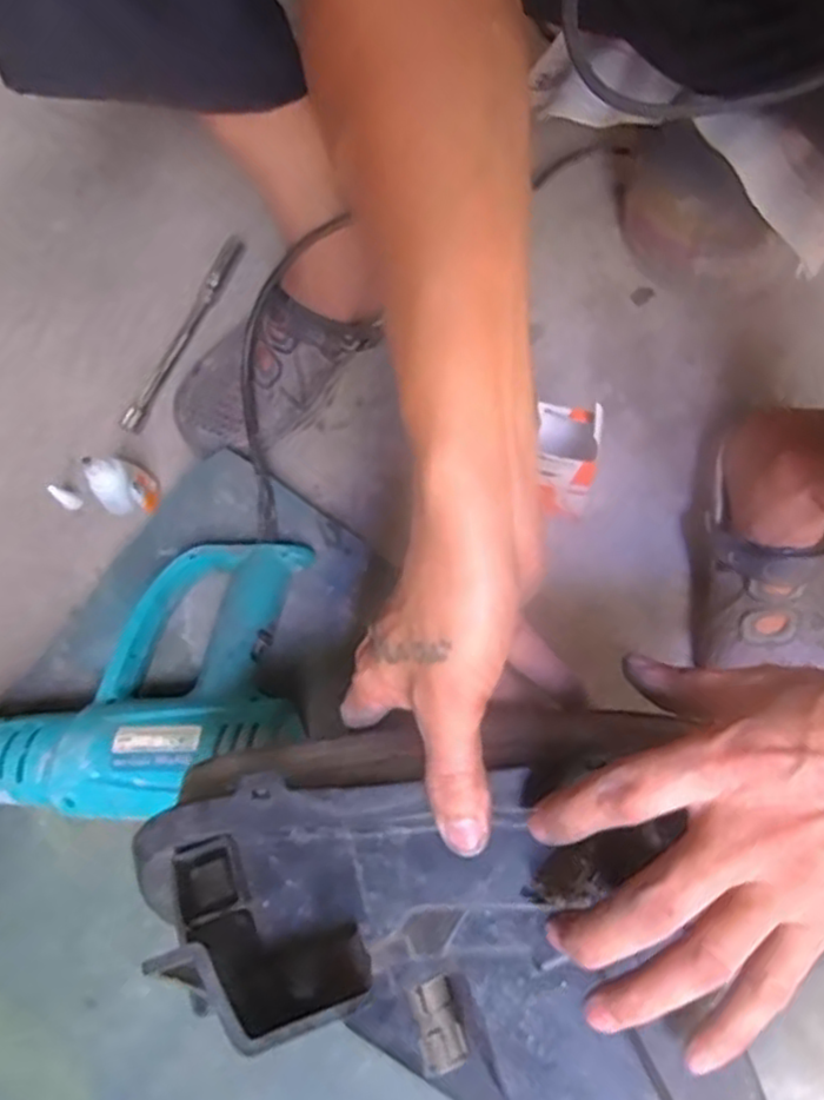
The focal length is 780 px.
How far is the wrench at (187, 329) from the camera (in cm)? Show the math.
Edge pixels: (241, 237), (126, 432)
True size across the view ~ 20.0 cm
Size in pixels = sqrt((241 - 126)**2 + (432 - 237)**2) = 226 px
Distance = focal length * true size / size in pixels = 780 * 20.0 / 226 = 69.0 cm
